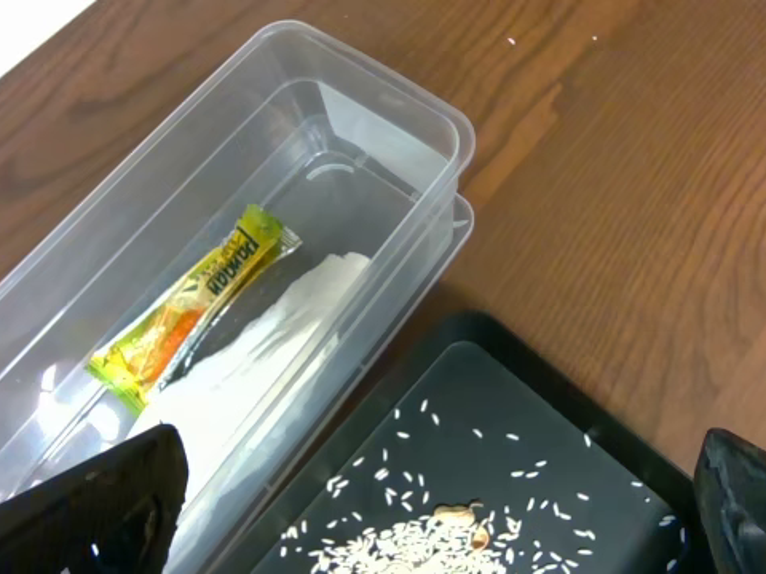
So is the black tray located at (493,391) left of the fingers, or right of them? Answer: Easy: right.
